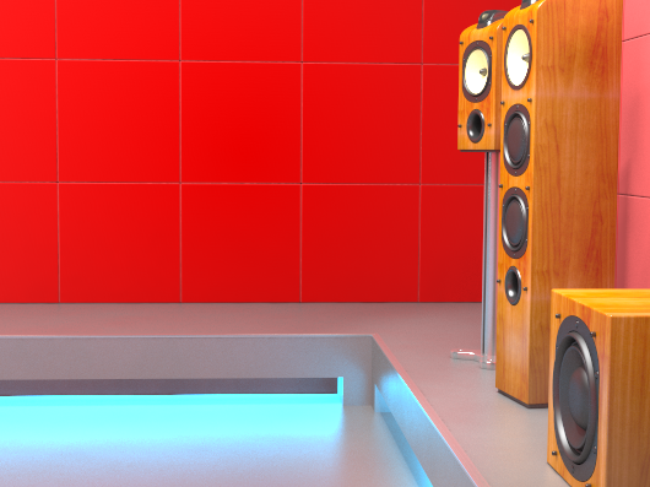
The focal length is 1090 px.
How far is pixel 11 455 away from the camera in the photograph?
3145 mm

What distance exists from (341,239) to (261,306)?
44 cm

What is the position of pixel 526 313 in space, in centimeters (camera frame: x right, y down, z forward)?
(50, 17, 270)

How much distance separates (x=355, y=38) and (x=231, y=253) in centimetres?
103

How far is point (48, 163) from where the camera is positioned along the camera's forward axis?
14.6 ft

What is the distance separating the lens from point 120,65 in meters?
4.43

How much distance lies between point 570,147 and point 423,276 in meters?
1.96

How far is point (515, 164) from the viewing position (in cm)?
277

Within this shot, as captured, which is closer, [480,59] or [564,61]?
[564,61]

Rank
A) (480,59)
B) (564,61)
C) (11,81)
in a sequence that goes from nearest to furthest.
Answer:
1. (564,61)
2. (480,59)
3. (11,81)

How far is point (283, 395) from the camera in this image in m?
3.95

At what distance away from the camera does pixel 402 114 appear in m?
4.53

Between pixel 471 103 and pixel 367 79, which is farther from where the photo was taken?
pixel 367 79

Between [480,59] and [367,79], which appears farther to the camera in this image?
[367,79]

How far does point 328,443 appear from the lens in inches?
130

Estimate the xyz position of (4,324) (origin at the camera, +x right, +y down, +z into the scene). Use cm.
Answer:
(-116, 29, 394)

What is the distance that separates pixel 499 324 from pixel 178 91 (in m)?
2.09

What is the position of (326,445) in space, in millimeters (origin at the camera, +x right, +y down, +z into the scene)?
(6, 610, 3282)

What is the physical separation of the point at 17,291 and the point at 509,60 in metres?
2.51

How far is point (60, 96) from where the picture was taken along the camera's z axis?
4.42 metres

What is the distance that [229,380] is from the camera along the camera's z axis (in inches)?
156

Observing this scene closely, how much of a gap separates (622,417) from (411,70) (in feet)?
9.31

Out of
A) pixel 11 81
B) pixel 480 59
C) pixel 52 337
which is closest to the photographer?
pixel 480 59
